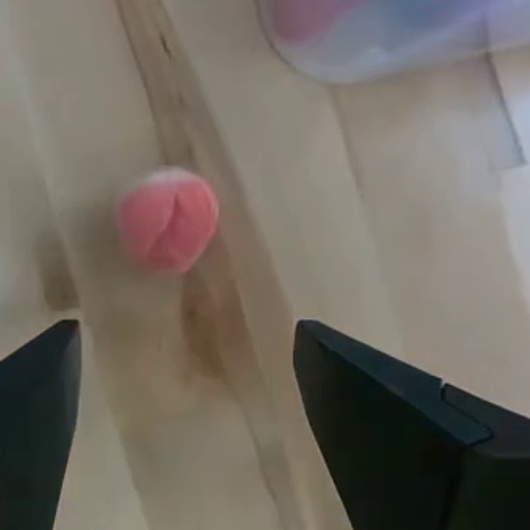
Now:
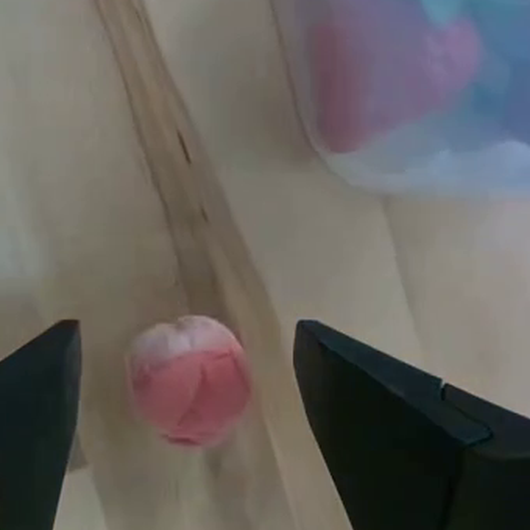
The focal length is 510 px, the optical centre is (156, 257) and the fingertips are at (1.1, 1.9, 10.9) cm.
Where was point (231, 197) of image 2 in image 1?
[203, 81]
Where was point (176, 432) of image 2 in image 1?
[155, 252]
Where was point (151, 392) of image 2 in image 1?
[133, 218]
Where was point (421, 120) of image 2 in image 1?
[357, 9]
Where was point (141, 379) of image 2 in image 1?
[124, 211]
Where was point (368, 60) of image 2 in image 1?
out of view
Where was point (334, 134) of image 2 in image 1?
[288, 23]
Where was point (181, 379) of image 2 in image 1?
[157, 205]
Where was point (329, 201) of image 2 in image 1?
[284, 86]
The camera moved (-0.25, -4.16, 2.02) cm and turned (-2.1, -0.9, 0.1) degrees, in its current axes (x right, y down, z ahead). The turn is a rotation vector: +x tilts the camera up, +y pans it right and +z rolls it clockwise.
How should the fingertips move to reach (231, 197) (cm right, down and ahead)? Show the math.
Same point in image 1: (203, 81)
Lens distortion: small
Without the rotation = (203, 81) rotated by (2.1, 0.9, -0.1) degrees = (211, 59)
Disparity in y = 59 − 197 = -138 px
Pixels from centre = 59 − 257 = -198 px
Depth = (focal length × move down − pixels from centre × move ahead) ÷ disparity = (510 × (-4.16) − (-198) × 2.02) ÷ (-138) = (-2121.6 − (-399.96)) ÷ (-138) = -1721.64 ÷ (-138) = 12.5 cm
Right of the camera = (x − centre x) × depth ÷ focal length = (231 − 156) × 12.5 ÷ 510 = 1.8 cm
Down from the camera = (y − centre y) × depth ÷ focal length = (197 − 257) × 12.5 ÷ 510 = -1.5 cm
From the fingertips = (right, down, depth) − fingertips = (1.8, -1.5, 12.5) − (1.1, 1.9, 10.9) = (0.7, -3.4, 1.6) cm
Between the fingers? no
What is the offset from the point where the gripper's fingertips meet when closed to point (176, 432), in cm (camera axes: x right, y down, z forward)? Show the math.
Same point in image 1: (155, 252)
Lens distortion: small
Without the rotation = (155, 252) rotated by (2.1, 0.9, -0.1) degrees = (163, 233)
Disparity in y = 233 − 432 = -199 px
Pixels from centre = 233 − 257 = -24 px
Depth = (focal length × move down − pixels from centre × move ahead) ÷ disparity = (510 × (-4.16) − (-24) × 2.02) ÷ (-199) = (-2121.6 − (-48.48)) ÷ (-199) = -2073.12 ÷ (-199) = 10.4 cm
Right of the camera = (x − centre x) × depth ÷ focal length = (176 − 156) × 10.4 ÷ 510 = 0.4 cm
Down from the camera = (y − centre y) × depth ÷ focal length = (432 − 257) × 10.4 ÷ 510 = 3.6 cm
From the fingertips = (right, down, depth) − fingertips = (0.4, 3.6, 10.4) − (1.1, 1.9, 10.9) = (-0.7, 1.7, -0.5) cm
Between the fingers? maybe
